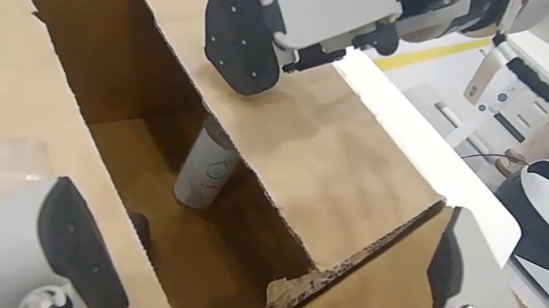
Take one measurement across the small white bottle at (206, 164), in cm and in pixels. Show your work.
True span ≈ 3.5 cm
Edges: (188, 155), (228, 176)
Apparent span = √((228 − 188)² + (176 − 155)²) = 45 px
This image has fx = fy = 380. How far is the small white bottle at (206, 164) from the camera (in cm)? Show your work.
Depth = focal length × true span / apparent span = 380 × 3.5 / 45 = 29.6 cm
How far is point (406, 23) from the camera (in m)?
0.165
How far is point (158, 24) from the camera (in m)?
0.226
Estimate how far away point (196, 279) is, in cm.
29.8
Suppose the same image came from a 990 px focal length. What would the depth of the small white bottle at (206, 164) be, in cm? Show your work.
Depth = focal length × true span / apparent span = 990 × 3.5 / 45 = 77.0 cm
